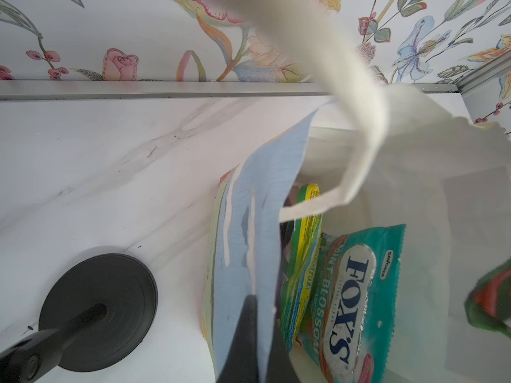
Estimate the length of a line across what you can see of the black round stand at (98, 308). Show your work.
Actual span ≈ 11.3 cm
Edge pixels: (75, 265), (125, 356)
Span in the image = √((125 - 75)² + (356 - 265)²) = 104 px
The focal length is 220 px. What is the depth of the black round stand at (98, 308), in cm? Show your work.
Distance = focal length · actual span / span in the image = 220 · 11.3 / 104 = 23.9 cm
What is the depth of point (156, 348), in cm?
26.2
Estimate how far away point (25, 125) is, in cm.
27.6
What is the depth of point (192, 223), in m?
0.309
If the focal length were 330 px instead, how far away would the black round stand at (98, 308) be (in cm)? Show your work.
Distance = focal length · actual span / span in the image = 330 · 11.3 / 104 = 35.9 cm
